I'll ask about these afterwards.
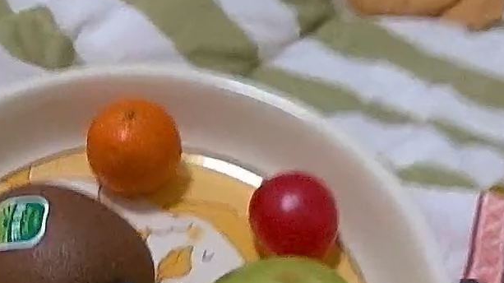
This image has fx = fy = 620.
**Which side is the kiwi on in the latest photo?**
left

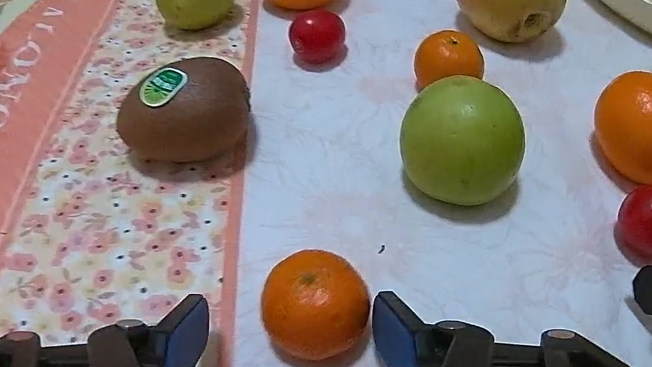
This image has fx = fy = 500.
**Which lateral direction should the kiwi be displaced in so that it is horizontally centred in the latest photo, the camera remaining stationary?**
right

